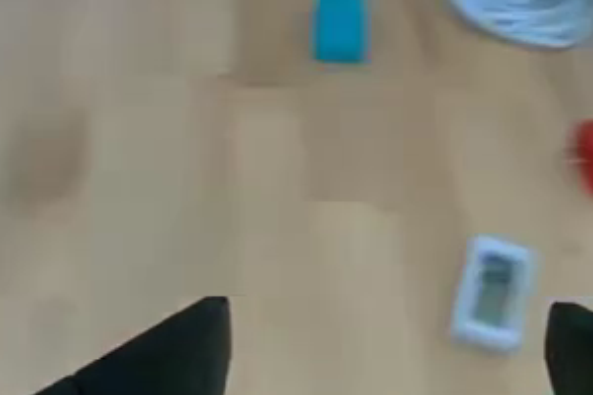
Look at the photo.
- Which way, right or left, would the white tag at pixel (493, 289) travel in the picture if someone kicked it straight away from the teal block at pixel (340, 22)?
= right
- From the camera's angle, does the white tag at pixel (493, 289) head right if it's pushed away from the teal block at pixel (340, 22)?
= yes
